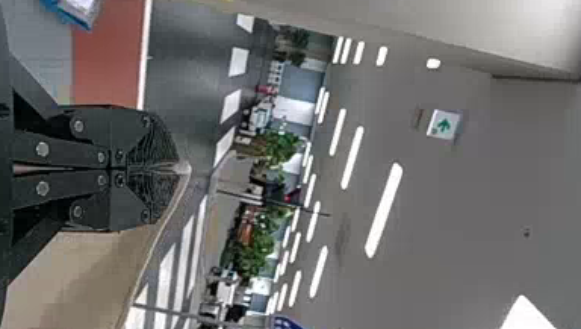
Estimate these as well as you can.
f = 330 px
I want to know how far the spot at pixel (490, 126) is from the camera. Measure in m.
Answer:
2.406 metres
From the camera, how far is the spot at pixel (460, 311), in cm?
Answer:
228.6 centimetres
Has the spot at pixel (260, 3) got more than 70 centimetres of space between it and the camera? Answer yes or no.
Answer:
Yes
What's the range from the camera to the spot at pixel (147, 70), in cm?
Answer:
279.9 centimetres
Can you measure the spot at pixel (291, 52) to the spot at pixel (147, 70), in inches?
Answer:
362.6 inches
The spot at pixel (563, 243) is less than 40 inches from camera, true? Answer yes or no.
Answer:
No
